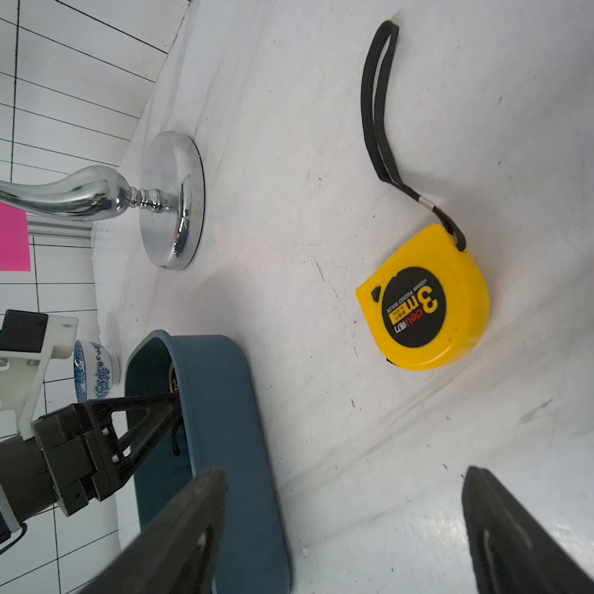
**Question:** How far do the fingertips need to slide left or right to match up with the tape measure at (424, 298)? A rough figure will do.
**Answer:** right by 3 centimeters

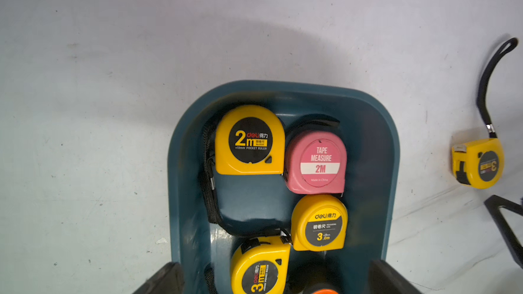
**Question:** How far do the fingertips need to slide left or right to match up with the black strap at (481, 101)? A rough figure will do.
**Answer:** right by 26 centimeters

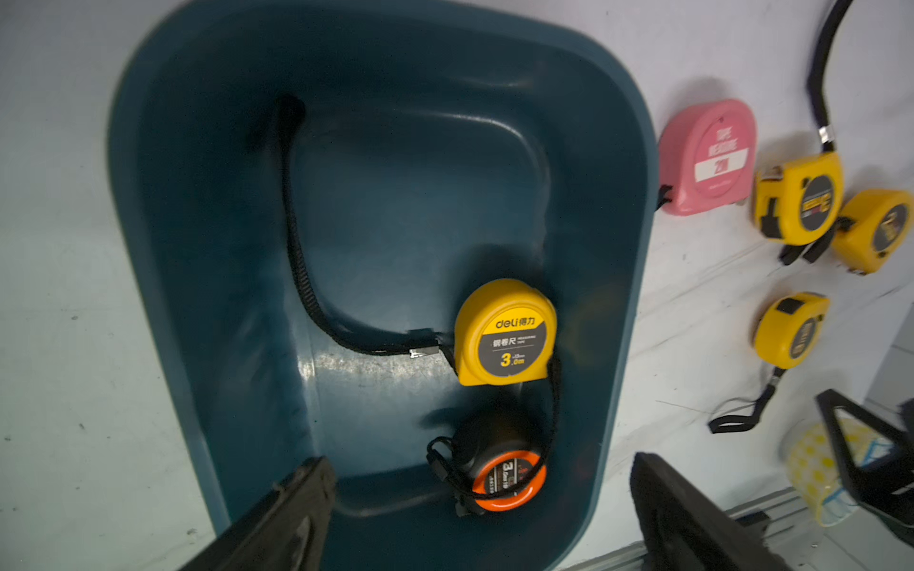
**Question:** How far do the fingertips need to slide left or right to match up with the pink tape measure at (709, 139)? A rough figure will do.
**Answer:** right by 13 centimeters

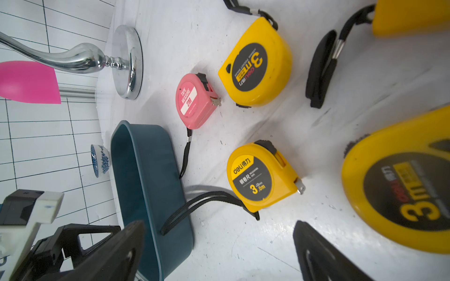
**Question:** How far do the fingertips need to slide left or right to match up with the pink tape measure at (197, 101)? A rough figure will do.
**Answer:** left by 3 centimeters

